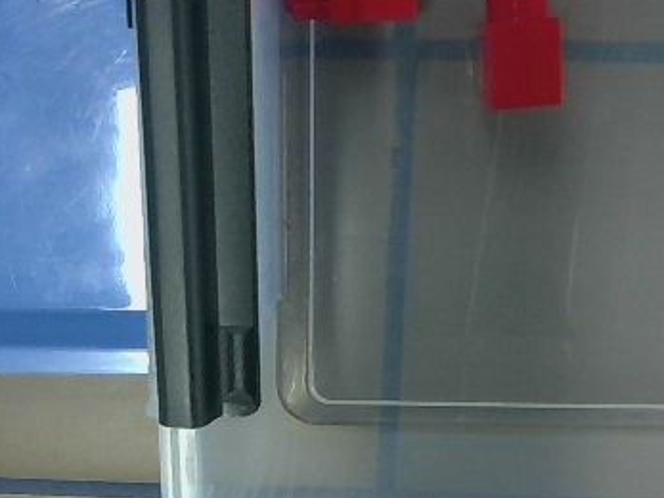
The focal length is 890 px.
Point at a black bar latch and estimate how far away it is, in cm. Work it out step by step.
Position in the image: (194, 125)
Endpoints: (142, 124), (251, 121)
Apparent size = sqrt((251 - 142)^2 + (124 - 121)^2) = 109 px
Physical size: about 3.2 cm
Depth = focal length * physical size / apparent size = 890 * 3.2 / 109 = 26.1 cm
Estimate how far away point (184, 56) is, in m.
0.252
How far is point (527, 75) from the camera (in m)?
0.377
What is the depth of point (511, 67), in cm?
37.7
